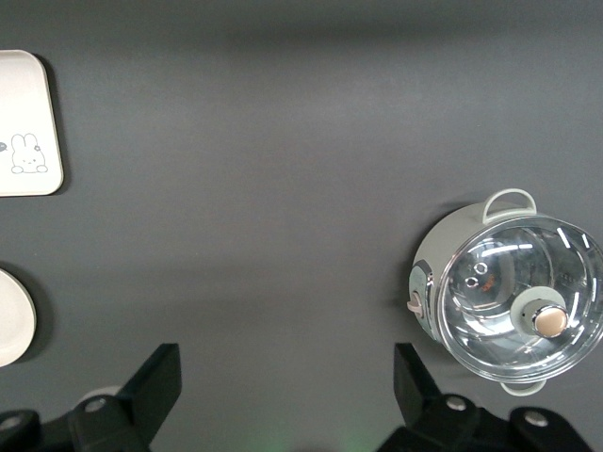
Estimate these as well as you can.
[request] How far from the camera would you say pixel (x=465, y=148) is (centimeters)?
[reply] about 58.3 centimeters
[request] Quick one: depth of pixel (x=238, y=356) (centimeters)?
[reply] about 65.8 centimeters
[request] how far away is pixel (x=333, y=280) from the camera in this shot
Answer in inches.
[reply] about 24.7 inches
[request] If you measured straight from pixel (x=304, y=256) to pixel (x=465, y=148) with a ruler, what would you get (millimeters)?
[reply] about 316 millimeters
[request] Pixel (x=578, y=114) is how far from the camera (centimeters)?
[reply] about 57.1 centimeters
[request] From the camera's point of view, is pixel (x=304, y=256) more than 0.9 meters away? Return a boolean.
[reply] false
